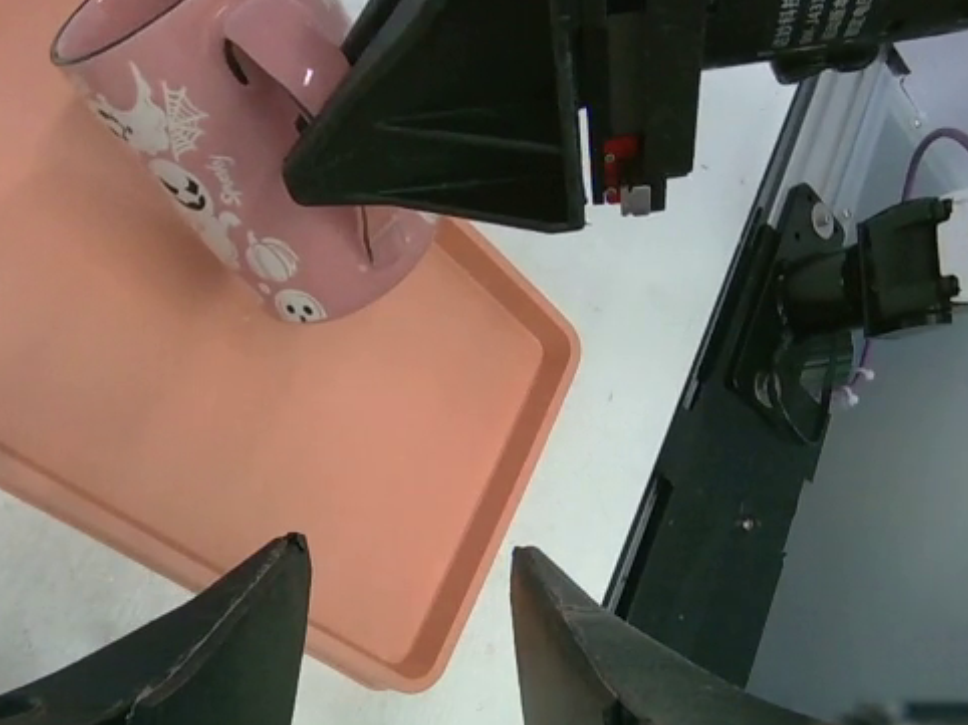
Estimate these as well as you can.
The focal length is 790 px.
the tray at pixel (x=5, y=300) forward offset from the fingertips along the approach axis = 17.3 cm
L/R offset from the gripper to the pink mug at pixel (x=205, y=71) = 6.0 cm left
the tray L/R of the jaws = left
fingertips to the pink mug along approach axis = 14.1 cm
